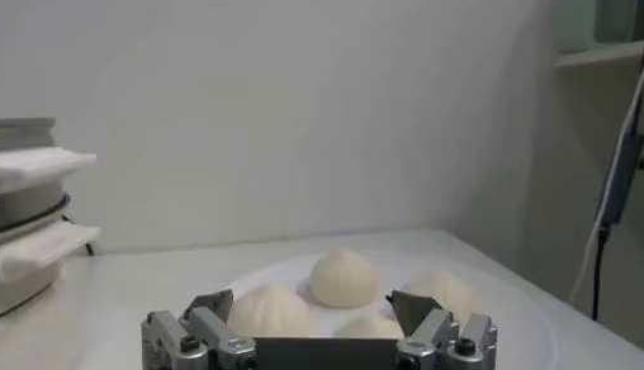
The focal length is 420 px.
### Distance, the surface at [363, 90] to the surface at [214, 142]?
24 cm

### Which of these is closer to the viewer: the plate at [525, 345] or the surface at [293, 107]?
The plate at [525, 345]

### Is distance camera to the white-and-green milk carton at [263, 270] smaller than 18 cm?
Not in this picture

